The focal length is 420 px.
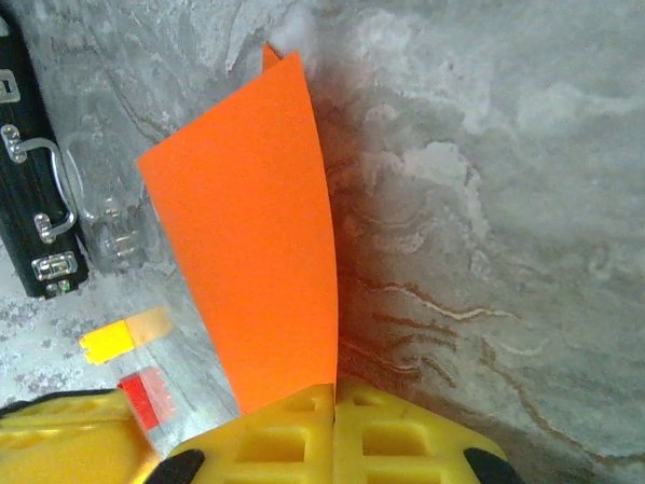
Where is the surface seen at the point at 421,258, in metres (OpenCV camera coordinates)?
(0.018, 0.003, 0.077)

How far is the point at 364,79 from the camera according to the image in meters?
0.074

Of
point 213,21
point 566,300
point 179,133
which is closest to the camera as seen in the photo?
point 566,300

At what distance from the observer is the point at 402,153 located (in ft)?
0.239

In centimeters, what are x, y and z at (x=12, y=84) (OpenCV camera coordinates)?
(-26.4, -13.4, 36.0)

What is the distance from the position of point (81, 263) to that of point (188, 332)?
32.3cm

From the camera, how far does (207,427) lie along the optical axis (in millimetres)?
283

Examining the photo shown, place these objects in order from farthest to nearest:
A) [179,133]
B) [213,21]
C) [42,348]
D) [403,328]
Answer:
[42,348] > [179,133] > [213,21] > [403,328]

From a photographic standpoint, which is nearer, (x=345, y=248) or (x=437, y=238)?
(x=437, y=238)

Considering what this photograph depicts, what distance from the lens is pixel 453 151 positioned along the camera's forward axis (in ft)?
0.212

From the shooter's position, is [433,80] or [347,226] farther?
[347,226]

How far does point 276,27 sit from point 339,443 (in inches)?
3.21

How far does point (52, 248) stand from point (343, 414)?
1.579 ft

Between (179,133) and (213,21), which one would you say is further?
(179,133)

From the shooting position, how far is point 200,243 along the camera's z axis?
0.484ft

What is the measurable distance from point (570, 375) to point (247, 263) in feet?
0.295

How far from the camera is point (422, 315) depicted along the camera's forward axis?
8.2 cm

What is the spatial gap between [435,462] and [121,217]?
271 mm

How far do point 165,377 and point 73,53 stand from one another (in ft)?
0.805

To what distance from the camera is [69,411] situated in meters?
0.152

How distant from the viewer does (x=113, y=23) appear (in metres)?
0.169

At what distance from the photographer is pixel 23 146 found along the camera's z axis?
0.383m

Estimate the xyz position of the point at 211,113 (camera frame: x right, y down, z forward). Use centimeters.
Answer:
(-3.0, -3.5, 11.4)
